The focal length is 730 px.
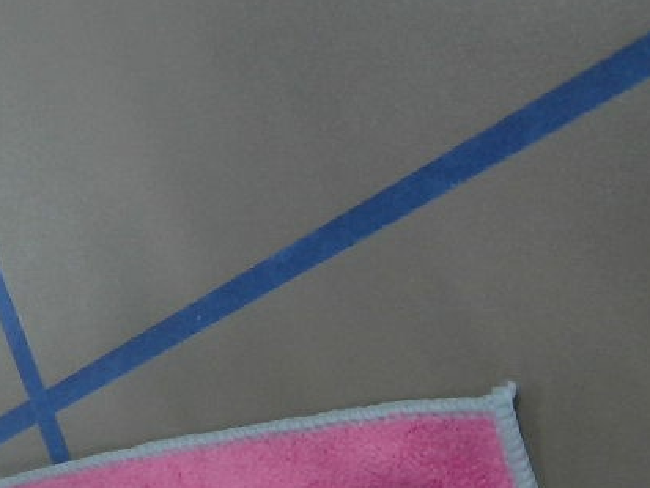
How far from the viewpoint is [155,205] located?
0.258 m

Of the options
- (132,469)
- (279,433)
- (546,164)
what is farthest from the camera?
(132,469)

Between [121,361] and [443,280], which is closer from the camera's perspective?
[443,280]

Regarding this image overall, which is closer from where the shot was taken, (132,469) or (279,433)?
(279,433)

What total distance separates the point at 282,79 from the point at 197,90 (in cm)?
3.3

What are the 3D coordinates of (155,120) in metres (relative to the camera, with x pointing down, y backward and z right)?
(-0.044, -0.258, -0.061)

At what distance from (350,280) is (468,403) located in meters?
0.051

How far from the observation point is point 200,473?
246 mm

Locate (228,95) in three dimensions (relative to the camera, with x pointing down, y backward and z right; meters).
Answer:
(-0.050, -0.244, -0.032)

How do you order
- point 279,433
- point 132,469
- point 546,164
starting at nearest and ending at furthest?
point 546,164, point 279,433, point 132,469

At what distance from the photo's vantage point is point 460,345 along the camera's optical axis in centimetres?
21.0

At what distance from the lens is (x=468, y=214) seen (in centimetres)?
20.9

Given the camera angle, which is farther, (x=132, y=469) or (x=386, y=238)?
(x=132, y=469)

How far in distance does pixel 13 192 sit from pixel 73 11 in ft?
0.247

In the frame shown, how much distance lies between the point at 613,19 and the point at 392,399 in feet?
0.397

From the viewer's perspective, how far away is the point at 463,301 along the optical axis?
0.688 ft

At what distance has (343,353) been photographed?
0.742ft

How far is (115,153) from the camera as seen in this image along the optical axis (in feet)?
0.871

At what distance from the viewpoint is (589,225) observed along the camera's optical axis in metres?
0.195

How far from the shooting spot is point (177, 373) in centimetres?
25.4

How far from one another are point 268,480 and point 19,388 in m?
0.119

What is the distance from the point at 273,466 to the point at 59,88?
16.4 cm

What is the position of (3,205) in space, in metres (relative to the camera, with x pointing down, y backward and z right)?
(-0.016, -0.291, -0.131)
